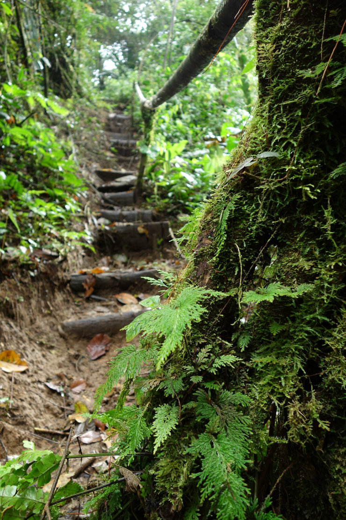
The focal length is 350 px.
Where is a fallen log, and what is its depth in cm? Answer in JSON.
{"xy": [112, 279], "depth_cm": 211.0}
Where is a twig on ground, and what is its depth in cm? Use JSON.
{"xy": [94, 488], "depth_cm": 63.3}
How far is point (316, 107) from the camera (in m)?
0.64
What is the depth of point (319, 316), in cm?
58.3
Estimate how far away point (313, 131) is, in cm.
64.8
